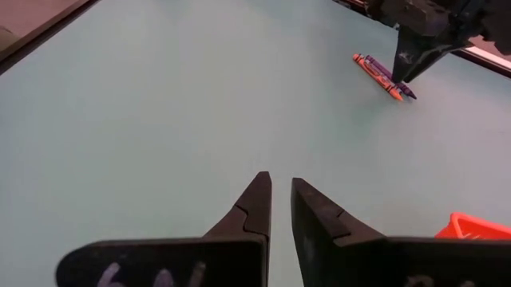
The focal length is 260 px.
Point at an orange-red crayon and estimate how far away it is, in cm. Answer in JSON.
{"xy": [377, 75], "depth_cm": 34.0}
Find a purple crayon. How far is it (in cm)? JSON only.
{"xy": [412, 96], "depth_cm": 34.0}
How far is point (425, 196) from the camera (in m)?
0.247
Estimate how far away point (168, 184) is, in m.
0.177
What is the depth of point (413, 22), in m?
0.228
